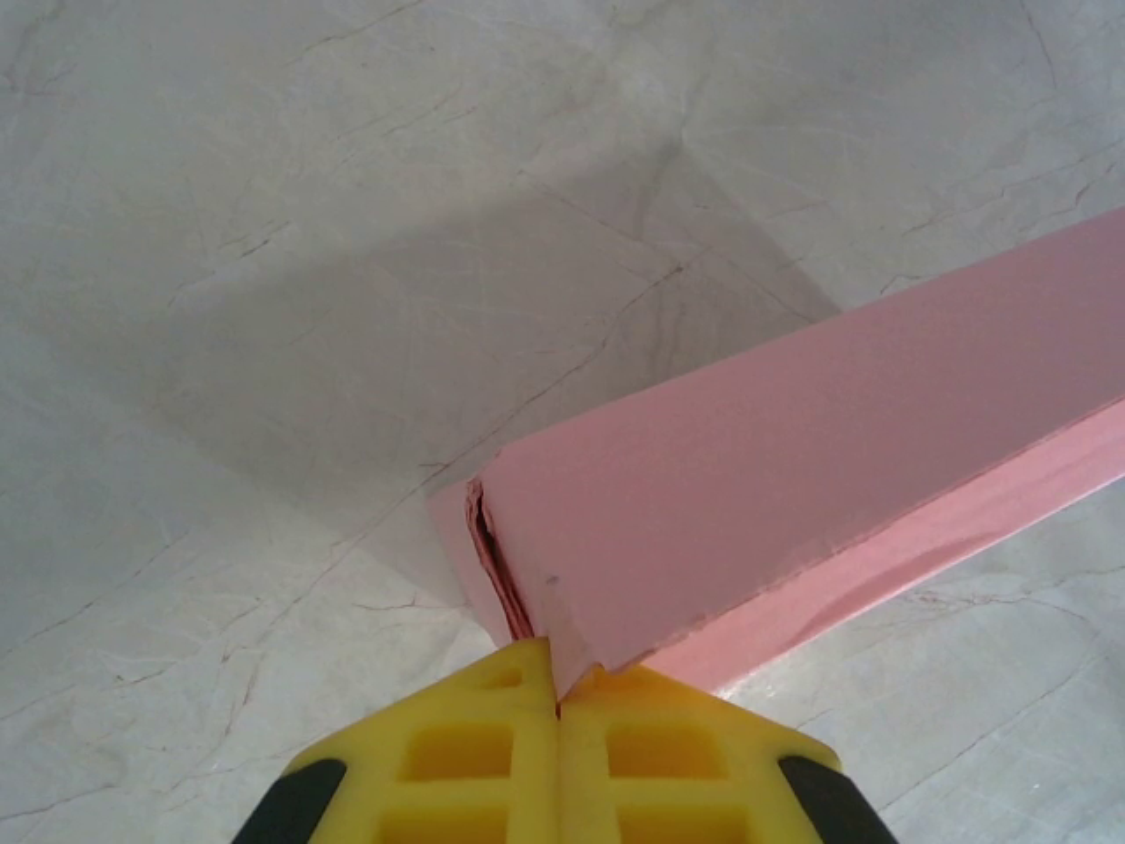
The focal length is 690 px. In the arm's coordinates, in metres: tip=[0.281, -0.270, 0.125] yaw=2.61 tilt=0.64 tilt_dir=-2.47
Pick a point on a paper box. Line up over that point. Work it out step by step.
Paper box: pixel (689, 528)
Where the gripper would land: (457, 599)
Offset right in the image ≈ 0.013 m
Offset up in the image ≈ 0.020 m
Image right, in the arm's axes = (cos(yaw), sin(yaw)) = (cos(2.61), sin(2.61)) = (-0.862, 0.507)
Image up, in the arm's axes = (-sin(yaw), cos(yaw)) = (-0.507, -0.862)
Move = offset right * image right + offset up * image up = 0.013 * (-0.862, 0.507) + 0.020 * (-0.507, -0.862) = (-0.021, -0.011) m
Goal = tip + move = (0.281, -0.270) + (-0.021, -0.011) = (0.260, -0.281) m
Distance to move = sqrt((-0.021)^2 + (-0.011)^2) = 0.024 m
Lined up to begin with (within 0.02 m)? 0.024 >= 0.02, so no
